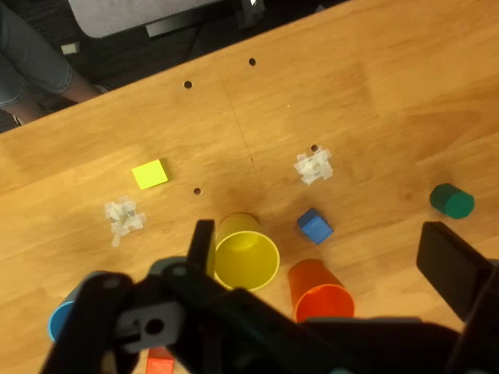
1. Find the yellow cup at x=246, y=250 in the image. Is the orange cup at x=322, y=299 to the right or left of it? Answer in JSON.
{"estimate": "right"}
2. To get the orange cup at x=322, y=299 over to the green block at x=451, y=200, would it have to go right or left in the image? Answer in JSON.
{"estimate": "right"}
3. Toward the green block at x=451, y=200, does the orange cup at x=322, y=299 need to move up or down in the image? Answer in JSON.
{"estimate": "up"}
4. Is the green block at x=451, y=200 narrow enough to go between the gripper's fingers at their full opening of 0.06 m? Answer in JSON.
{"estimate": true}
